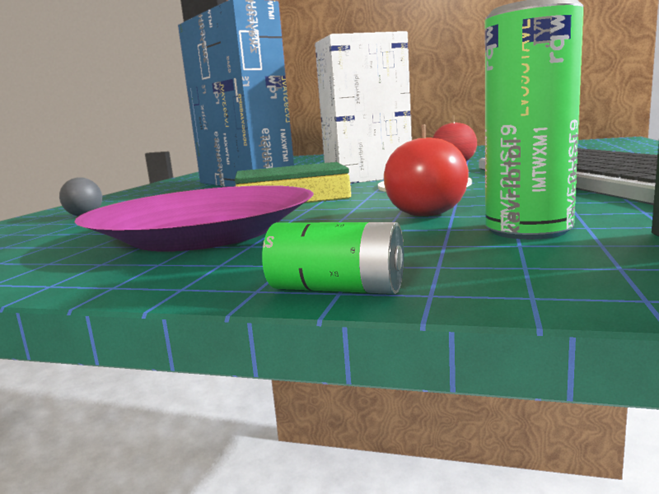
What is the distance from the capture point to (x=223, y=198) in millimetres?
470

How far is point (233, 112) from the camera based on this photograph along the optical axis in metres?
0.62

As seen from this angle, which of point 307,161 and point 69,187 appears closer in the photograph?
point 69,187

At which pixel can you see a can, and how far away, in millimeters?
(532, 117), 291 millimeters

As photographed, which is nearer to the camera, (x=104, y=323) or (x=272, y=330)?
(x=272, y=330)

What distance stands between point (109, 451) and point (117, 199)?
94.9 centimetres

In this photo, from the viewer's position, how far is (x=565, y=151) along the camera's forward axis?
297 mm

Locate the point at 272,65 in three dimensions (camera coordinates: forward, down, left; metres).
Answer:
(0.606, -0.213, 0.067)

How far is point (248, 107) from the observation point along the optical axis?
23.45 inches

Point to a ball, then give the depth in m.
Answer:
[80,196], 0.510 m

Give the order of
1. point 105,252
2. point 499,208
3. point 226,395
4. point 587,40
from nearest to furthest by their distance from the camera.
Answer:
point 499,208 < point 105,252 < point 587,40 < point 226,395

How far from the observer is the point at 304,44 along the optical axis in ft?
3.39

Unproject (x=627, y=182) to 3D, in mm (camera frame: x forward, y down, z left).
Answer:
(399, -50, -230)

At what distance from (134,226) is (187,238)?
10.3 centimetres

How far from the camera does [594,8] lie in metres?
0.88

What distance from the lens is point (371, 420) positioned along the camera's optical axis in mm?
1220

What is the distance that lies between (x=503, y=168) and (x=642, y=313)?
13.2 centimetres

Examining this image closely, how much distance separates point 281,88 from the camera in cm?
61.8

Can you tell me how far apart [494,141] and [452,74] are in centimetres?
72.4
